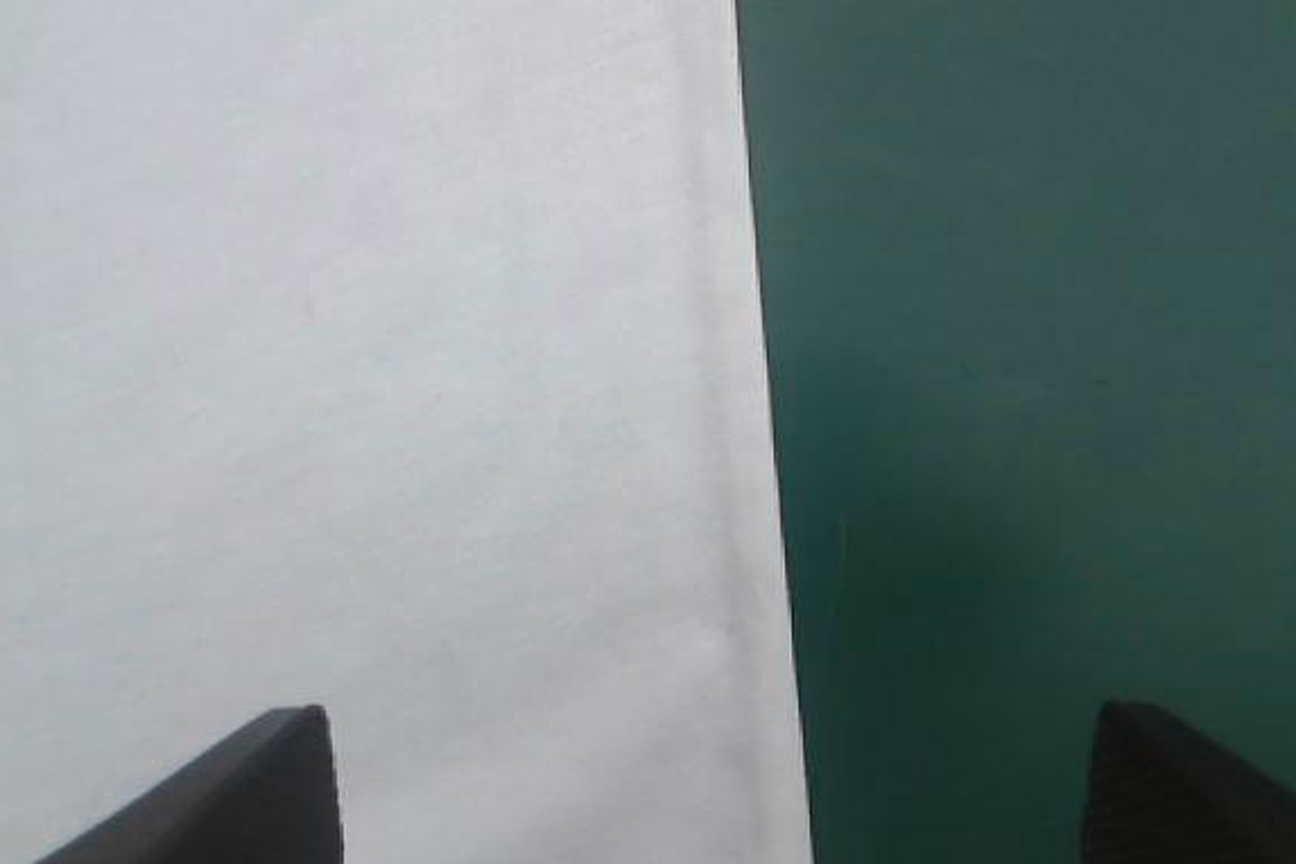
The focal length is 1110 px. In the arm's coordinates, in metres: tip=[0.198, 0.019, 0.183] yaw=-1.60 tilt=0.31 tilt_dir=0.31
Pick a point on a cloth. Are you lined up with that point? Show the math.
Cloth: pixel (369, 412)
Spot straight below the gripper: (754, 614)
Error right in the image: about -0.081 m
Error up in the image: about 0.040 m
Image right, in the arm's axes = (cos(yaw), sin(yaw)) = (cos(-1.60), sin(-1.60)) = (-0.029, -1.000)
Image up, in the arm's axes = (-sin(yaw), cos(yaw)) = (1.000, -0.029)
Move = error right * image right + error up * image up = -0.081 * (-0.029, -1.000) + 0.040 * (1.000, -0.029) = (0.042, 0.080) m
Goal = tip + move = (0.198, 0.019) + (0.042, 0.080) = (0.240, 0.099) m
Length of the move = sqrt(0.042^2 + 0.080^2) = 0.090 m
Lined up (within 0.02 m)? 0.090 >= 0.02, so no
